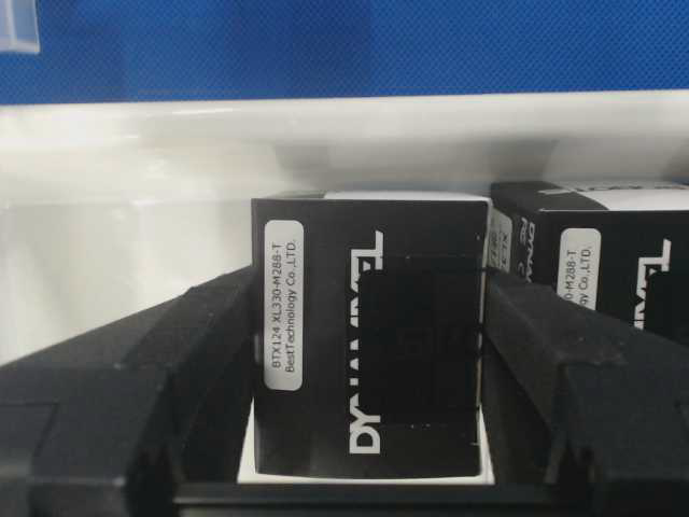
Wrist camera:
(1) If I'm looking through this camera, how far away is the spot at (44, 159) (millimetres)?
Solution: 177 millimetres
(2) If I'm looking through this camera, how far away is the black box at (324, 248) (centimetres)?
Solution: 14.0 centimetres
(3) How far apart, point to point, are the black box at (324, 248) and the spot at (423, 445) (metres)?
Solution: 0.046 metres
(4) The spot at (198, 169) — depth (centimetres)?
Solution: 18.3 centimetres
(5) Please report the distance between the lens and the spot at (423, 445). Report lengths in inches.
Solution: 5.7 inches
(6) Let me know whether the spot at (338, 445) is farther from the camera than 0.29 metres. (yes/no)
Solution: no
